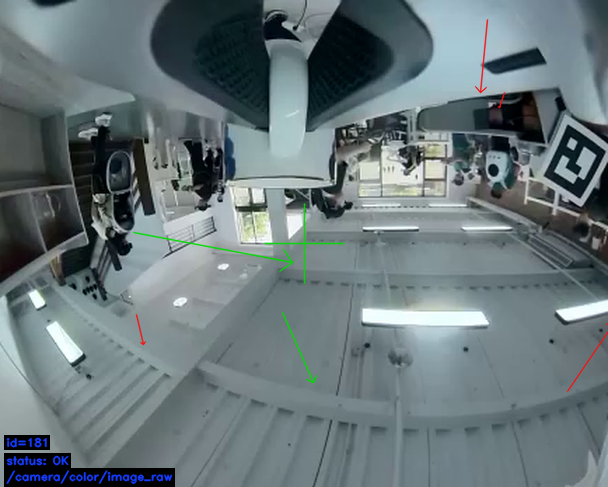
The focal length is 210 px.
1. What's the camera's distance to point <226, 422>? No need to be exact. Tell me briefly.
Point <226, 422> has a depth from the camera of 4 feet.
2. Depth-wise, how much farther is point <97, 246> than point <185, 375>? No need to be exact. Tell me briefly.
Point <97, 246> sits deeper in the scene than point <185, 375>, by 9 feet.
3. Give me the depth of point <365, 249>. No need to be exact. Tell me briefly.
From where the picture was taken, point <365, 249> is about 14 feet away.
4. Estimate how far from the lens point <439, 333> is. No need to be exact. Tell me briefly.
The depth of point <439, 333> is 7 feet.
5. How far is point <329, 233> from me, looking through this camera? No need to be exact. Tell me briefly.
Seen from the camera, point <329, 233> lies at a depth of 16 feet.
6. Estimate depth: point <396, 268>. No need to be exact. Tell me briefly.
Seen from the camera, point <396, 268> lies at a depth of 12 feet.
